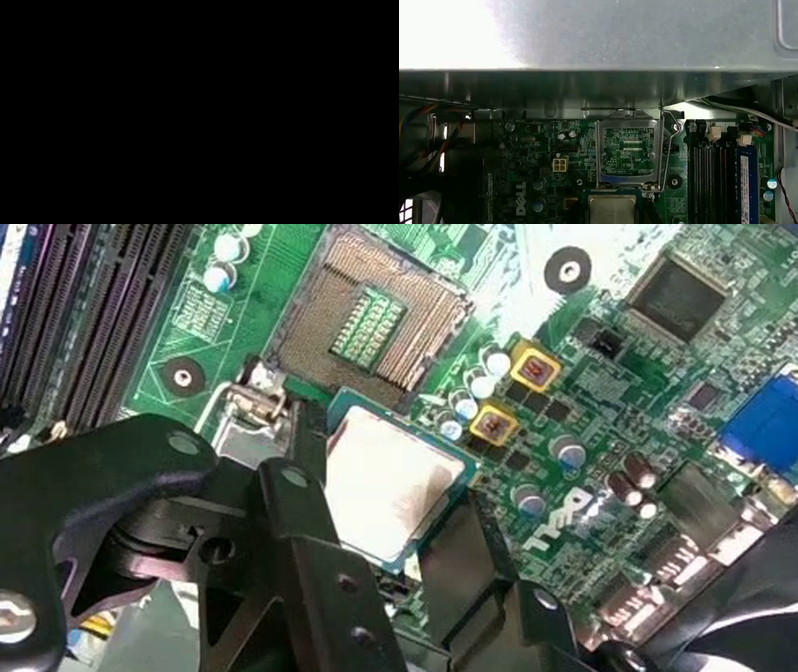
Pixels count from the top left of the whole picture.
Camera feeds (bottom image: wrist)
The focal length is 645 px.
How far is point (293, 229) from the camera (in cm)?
15.9
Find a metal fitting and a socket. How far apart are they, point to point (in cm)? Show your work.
Metal fitting: at (244, 403), depth ~ 17.9 cm
Socket: at (369, 305), depth ~ 16.6 cm
Difference across the image ~ 4.1 cm
Depth difference = 17.9 - 16.6 = 1.3 cm
Distance = sqrt(difference across the image**2 + depth difference**2) = sqrt(4.1**2 + 1.3**2) = 4.3 cm
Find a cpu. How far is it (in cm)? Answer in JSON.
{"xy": [390, 480], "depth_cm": 15.2}
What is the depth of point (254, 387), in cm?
17.9
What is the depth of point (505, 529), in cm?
20.6
